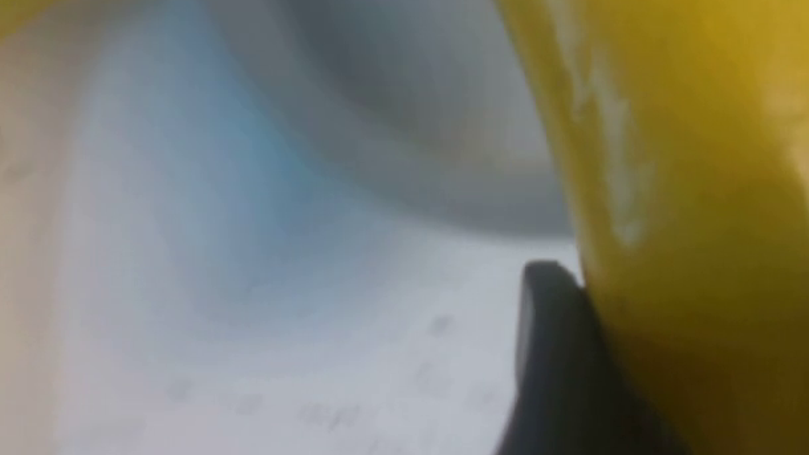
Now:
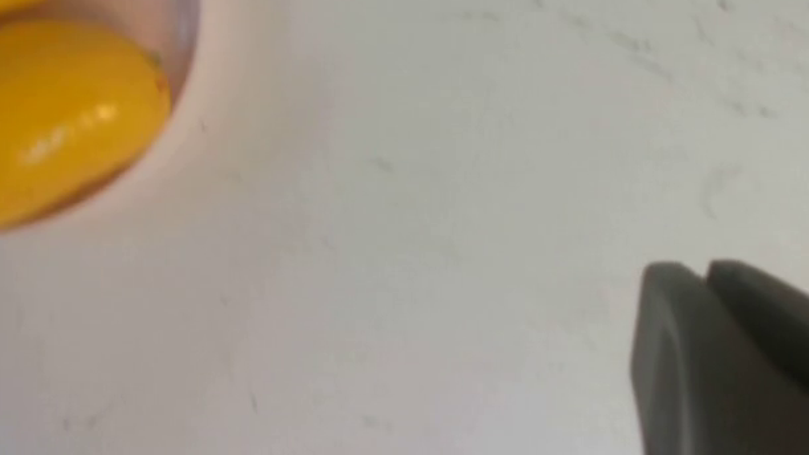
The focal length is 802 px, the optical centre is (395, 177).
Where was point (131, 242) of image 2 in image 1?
out of view
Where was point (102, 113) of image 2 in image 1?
out of view
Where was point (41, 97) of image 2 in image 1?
out of view
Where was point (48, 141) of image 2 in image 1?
out of view
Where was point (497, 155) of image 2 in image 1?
out of view
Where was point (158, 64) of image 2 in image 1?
out of view
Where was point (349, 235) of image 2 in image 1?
out of view
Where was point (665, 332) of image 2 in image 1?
on the gripper
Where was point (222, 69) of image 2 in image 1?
out of view
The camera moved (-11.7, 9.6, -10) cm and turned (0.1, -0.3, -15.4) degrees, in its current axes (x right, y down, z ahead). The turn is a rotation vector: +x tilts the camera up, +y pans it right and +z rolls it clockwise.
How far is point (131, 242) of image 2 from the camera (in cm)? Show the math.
In image 1: out of view, so can't triangulate
Depth by eye ≈ 33.8 cm
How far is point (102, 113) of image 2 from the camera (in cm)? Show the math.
In image 1: out of view, so can't triangulate
Depth by eye ≈ 29.0 cm
